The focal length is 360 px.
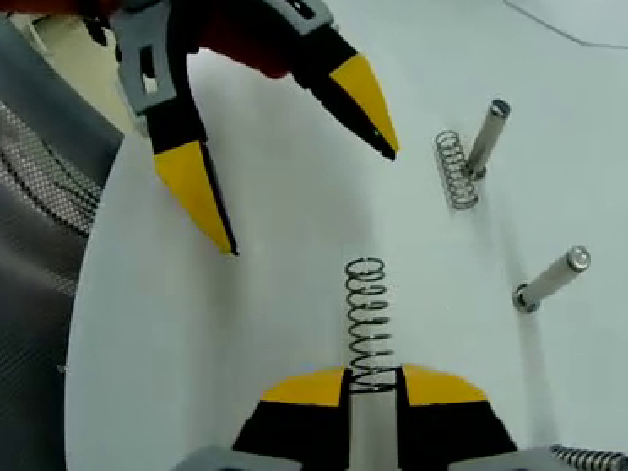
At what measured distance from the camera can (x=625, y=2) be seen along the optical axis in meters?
0.356

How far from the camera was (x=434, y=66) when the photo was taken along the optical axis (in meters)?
0.257

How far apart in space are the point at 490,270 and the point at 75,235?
33.6cm

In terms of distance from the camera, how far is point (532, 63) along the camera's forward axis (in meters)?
0.257

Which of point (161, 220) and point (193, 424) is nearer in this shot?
point (193, 424)

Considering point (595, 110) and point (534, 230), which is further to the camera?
point (595, 110)

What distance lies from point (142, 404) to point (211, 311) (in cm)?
6.7

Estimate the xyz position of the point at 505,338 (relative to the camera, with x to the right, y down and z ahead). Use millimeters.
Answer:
(95, 56, 158)

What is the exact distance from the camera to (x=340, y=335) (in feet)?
0.556

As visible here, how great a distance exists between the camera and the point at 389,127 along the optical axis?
146 millimetres

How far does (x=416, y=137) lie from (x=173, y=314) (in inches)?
7.30

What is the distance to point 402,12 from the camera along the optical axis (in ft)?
0.995

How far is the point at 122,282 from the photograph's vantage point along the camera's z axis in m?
0.192

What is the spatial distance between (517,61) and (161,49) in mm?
295

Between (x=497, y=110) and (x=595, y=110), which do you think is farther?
(x=595, y=110)

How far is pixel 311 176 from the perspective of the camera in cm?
21.4

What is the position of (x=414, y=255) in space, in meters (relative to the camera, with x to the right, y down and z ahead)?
(0.053, 0.011, 0.185)

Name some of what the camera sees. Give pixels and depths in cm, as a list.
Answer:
- white table (252, 341): 17.2 cm
- spring (368, 319): 17.1 cm
